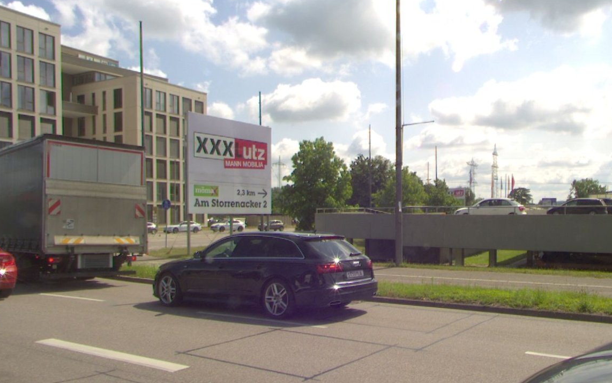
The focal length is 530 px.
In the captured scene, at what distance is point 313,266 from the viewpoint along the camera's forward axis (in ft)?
27.6

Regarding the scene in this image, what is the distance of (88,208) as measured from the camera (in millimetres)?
14445

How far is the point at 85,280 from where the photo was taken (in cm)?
1625

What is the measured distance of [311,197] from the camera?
125 feet

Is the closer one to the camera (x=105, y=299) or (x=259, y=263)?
(x=259, y=263)

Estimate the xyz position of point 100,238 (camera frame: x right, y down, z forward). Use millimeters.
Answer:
(-5335, 1203, 14566)

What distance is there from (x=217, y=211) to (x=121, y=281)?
8649 mm

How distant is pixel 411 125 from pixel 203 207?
1139cm

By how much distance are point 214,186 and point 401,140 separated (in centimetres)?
1081

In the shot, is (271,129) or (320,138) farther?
(320,138)

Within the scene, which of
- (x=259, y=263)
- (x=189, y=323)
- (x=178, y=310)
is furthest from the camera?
(x=178, y=310)

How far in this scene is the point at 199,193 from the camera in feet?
78.2

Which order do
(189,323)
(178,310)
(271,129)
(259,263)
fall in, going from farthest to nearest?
(271,129)
(178,310)
(259,263)
(189,323)

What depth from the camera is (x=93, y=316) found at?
374 inches

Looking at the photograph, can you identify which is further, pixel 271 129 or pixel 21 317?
pixel 271 129

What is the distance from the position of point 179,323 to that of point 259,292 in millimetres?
1361

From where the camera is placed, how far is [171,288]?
35.0 feet

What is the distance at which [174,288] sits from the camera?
34.6 feet

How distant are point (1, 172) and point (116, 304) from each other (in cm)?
825

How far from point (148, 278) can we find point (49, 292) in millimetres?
2889

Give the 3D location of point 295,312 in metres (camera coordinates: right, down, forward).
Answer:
(-0.17, 1.95, 8.79)

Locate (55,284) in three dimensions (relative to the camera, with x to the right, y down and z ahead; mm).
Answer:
(-6884, 2495, 15494)

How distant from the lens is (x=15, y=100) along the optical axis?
71.3 m
